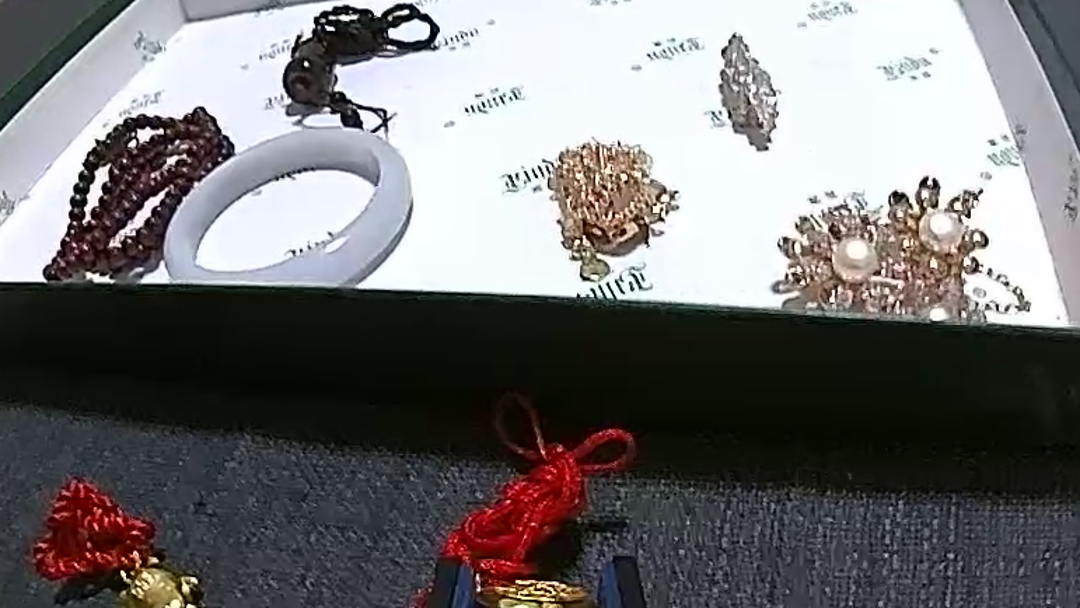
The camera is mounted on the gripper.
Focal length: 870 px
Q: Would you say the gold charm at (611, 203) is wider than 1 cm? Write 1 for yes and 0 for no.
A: 1
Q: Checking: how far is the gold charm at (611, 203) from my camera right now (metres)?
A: About 0.20 m.
